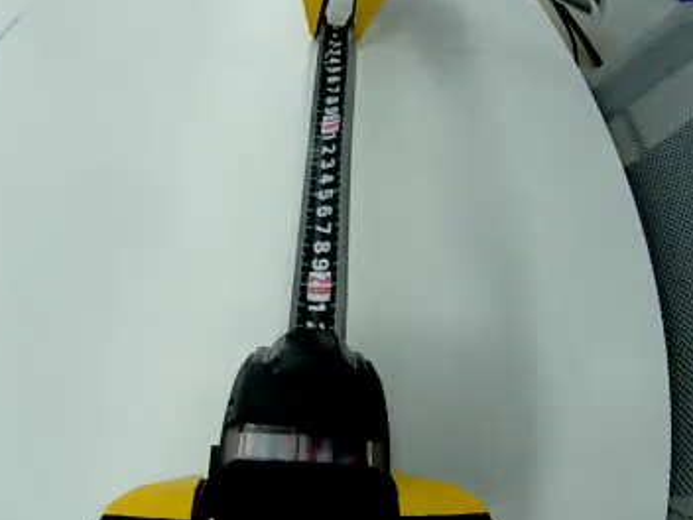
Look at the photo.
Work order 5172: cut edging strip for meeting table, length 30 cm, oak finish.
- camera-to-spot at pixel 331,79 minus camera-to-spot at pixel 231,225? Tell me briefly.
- Around 4.7 centimetres, I think.
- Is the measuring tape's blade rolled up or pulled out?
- The blade is pulled out.
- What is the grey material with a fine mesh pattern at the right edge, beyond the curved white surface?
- It looks like mesh fabric, possibly part of a chair.
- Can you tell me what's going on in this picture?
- A black tape measure with white and red numbers is stretched out over a white table, with yellow pieces at the top and bottom of the view.
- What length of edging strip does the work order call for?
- 30 cm
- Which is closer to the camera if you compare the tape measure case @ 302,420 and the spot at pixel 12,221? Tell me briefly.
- Closer: the tape measure case @ 302,420
